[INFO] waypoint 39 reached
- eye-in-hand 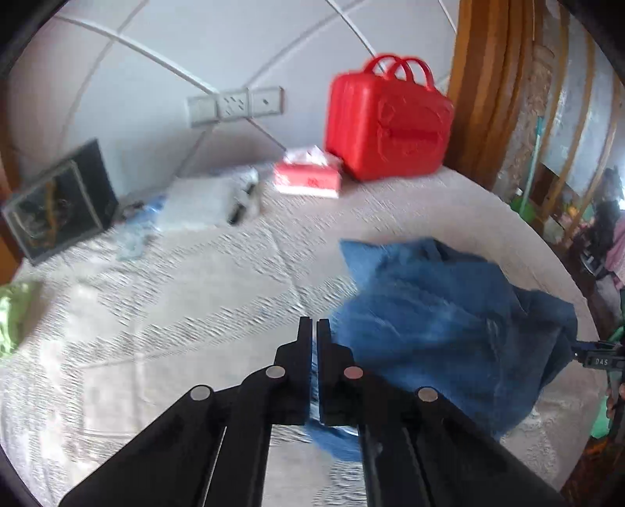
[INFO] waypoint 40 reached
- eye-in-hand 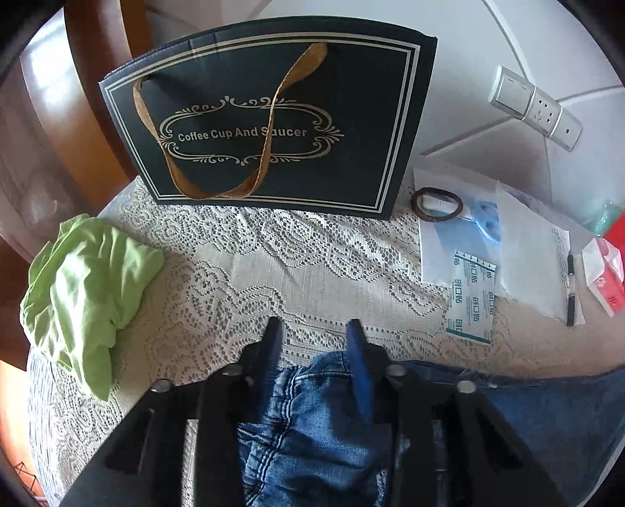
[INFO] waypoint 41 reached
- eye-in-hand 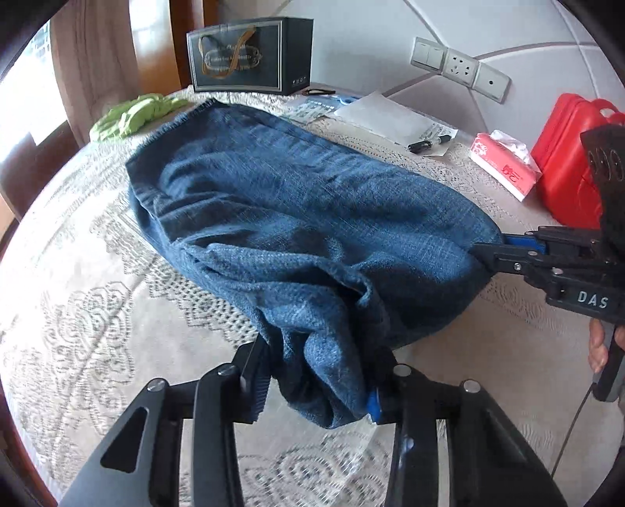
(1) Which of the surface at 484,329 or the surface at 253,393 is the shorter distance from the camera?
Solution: surface at 253,393
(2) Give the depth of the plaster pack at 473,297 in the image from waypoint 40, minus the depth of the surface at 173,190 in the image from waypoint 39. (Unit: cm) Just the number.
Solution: -18.9
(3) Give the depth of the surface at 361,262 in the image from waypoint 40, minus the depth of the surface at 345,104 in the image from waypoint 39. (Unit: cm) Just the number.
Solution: -14.8
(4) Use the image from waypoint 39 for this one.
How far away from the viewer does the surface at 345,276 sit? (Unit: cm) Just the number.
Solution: 28.9
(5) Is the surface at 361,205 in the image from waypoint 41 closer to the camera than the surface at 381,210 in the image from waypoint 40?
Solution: yes
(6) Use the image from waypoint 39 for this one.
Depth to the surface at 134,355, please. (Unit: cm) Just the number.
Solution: 19.2
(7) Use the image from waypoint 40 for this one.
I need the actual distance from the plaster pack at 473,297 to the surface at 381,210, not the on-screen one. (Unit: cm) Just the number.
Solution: 11.7
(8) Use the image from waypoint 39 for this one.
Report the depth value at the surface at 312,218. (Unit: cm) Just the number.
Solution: 35.0
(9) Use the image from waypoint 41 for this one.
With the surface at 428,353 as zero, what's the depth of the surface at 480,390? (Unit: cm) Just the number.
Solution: -8.4
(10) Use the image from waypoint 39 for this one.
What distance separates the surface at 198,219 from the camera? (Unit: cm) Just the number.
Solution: 32.9
